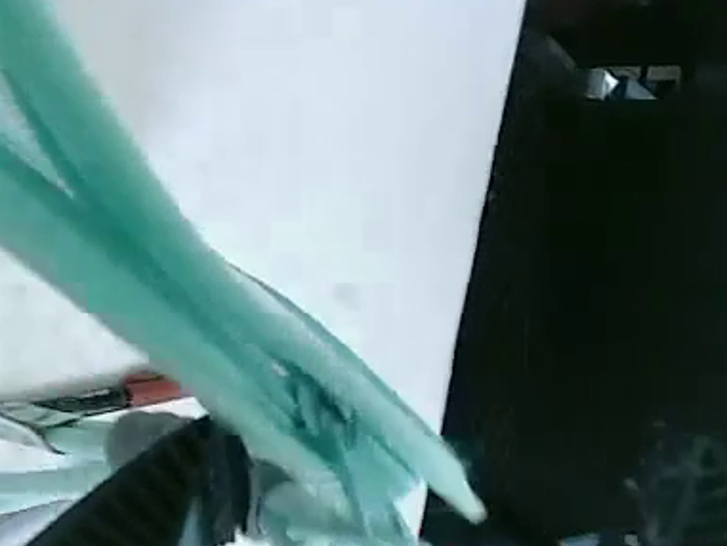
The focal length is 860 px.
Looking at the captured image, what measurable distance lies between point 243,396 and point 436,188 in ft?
1.272

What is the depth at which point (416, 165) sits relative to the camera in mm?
483

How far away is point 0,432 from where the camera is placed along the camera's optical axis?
0.965 feet

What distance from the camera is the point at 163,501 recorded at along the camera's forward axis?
108 mm

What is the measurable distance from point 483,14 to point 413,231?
132mm

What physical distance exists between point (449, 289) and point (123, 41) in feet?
0.797

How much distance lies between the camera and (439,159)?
0.495 meters

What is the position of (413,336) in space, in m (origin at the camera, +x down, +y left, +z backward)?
(0.037, -0.029, -0.494)

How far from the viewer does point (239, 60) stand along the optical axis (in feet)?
1.284

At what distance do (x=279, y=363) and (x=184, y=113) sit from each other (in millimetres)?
272

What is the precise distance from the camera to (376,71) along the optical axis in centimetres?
45.3

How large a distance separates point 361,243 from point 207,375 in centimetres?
34.4

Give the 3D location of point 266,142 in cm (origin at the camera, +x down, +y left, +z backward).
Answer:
(-6.1, 4.6, -40.6)

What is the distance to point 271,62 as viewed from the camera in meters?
0.404

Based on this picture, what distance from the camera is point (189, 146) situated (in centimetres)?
37.6

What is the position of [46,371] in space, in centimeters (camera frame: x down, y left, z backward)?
(3.6, 11.6, -30.7)

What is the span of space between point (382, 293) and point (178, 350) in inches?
14.25

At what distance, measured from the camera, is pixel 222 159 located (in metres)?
0.389
